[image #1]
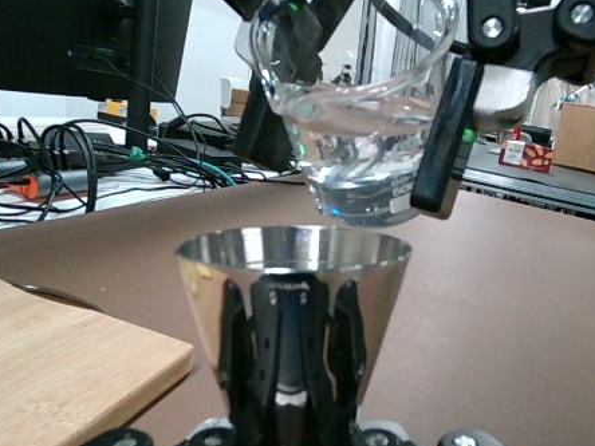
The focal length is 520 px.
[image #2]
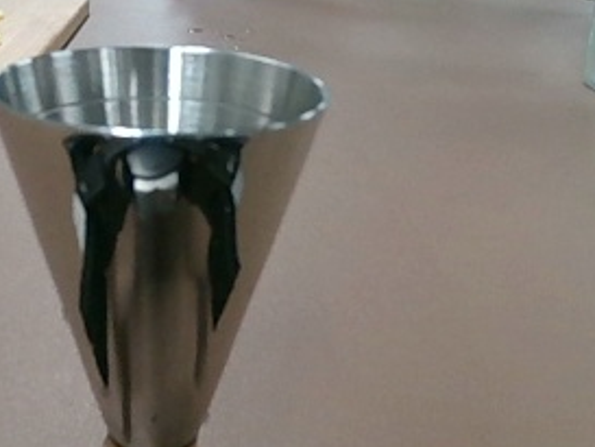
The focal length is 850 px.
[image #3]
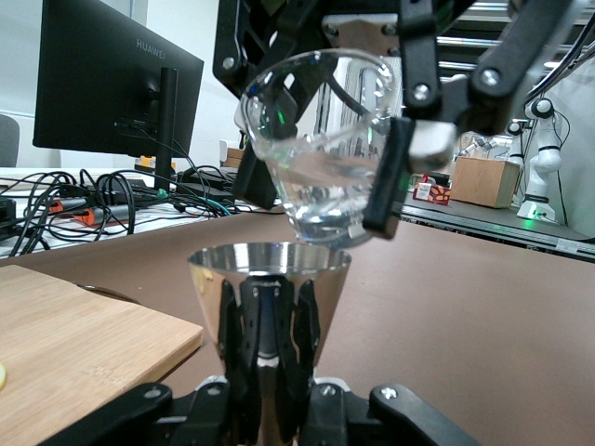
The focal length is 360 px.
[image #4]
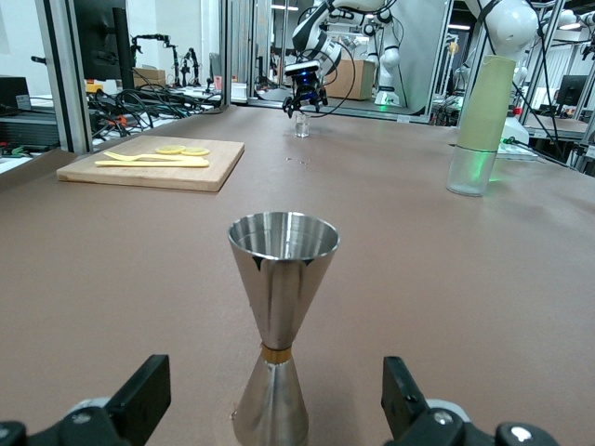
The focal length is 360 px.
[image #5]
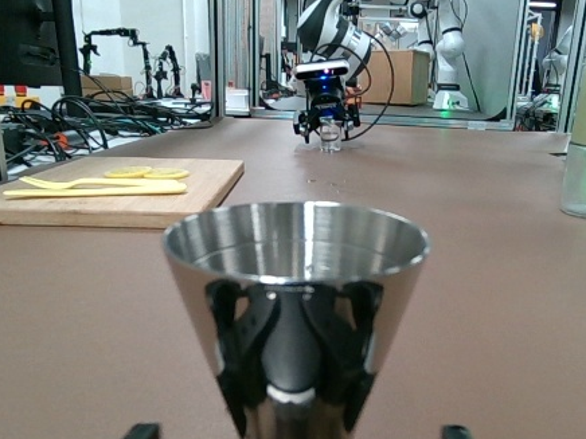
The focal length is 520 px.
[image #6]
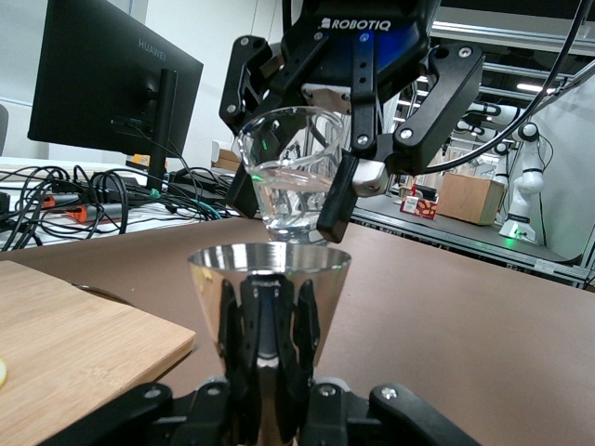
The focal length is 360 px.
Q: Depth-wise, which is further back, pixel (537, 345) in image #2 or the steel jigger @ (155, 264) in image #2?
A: Pixel (537, 345) in image #2.
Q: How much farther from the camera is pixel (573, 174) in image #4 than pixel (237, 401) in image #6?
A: 84.0cm.
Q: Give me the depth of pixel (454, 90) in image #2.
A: 61.9cm.
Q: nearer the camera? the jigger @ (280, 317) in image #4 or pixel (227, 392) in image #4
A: The jigger @ (280, 317) in image #4.
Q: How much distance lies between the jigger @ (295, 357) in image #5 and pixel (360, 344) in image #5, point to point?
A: 1.1cm.
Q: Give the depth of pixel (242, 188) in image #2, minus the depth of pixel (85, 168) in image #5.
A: -61.2cm.
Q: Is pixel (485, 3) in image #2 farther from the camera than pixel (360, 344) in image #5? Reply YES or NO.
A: YES.
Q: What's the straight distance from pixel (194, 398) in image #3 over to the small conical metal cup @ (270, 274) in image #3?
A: 4.8cm.
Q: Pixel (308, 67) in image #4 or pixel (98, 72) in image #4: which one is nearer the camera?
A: Pixel (308, 67) in image #4.
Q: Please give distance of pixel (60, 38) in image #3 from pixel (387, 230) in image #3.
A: 82.9cm.
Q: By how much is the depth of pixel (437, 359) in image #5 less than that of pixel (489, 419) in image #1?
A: 4.5cm.
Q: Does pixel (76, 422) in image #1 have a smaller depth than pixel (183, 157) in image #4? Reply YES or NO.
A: YES.
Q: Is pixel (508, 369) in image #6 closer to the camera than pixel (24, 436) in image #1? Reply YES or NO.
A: NO.
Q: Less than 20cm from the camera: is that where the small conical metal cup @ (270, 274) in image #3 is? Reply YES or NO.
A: YES.
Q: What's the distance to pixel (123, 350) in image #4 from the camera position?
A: 24.0cm.
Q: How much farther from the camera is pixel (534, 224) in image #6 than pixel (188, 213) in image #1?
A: 157.4cm.
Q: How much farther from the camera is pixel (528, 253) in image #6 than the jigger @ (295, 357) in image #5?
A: 162.0cm.
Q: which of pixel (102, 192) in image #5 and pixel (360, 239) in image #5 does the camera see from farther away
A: Pixel (102, 192) in image #5.
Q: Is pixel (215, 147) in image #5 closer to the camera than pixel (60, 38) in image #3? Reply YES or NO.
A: NO.
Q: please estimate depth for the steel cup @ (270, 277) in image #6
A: 9.3cm.
